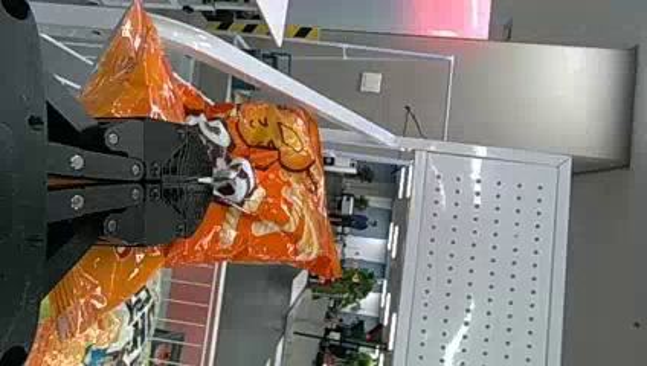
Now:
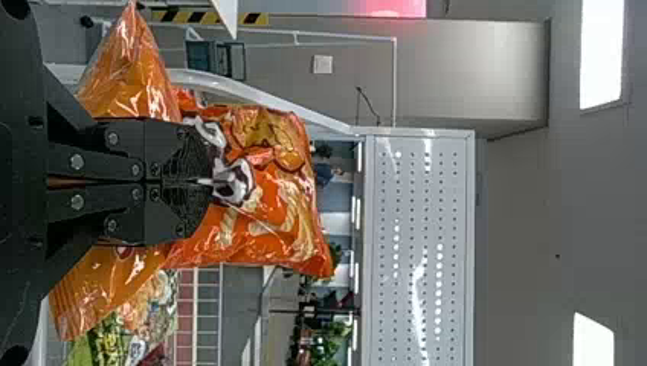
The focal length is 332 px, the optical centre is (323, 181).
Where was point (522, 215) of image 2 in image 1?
[589, 269]
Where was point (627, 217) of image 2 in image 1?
out of view
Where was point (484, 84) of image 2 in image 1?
[552, 115]
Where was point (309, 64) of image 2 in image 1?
[356, 82]
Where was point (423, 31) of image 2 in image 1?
[484, 54]
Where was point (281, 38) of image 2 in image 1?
[329, 51]
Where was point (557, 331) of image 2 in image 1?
out of view
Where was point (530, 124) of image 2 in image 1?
[606, 163]
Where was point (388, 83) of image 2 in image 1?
[441, 106]
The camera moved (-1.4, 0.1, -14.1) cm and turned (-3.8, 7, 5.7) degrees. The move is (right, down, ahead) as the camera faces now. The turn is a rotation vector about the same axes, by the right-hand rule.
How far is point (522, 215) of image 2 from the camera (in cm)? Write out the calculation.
Same point in image 1: (589, 269)
Lens distortion: small
Corrected for the turn = (589, 269) rotated by (3.8, -7, -5.7) degrees = (531, 217)
Parallax in x = 531 - 522 = 9 px, too small to triangulate
Depth by eye ≈ 242.3 cm
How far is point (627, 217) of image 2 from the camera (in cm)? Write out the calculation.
Same point in image 1: out of view, so can't triangulate
Depth by eye ≈ 158.4 cm
